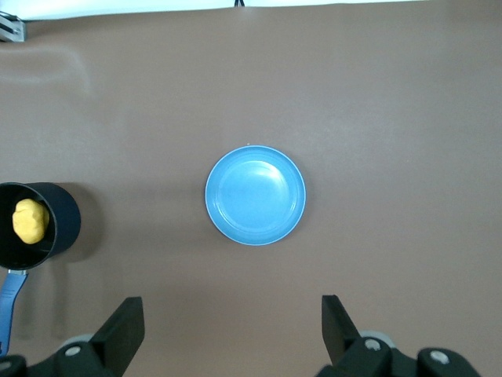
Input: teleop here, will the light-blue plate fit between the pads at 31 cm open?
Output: yep
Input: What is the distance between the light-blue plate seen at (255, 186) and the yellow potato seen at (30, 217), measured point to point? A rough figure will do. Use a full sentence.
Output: A straight line from the light-blue plate seen at (255, 186) to the yellow potato seen at (30, 217) would be 45 cm long.
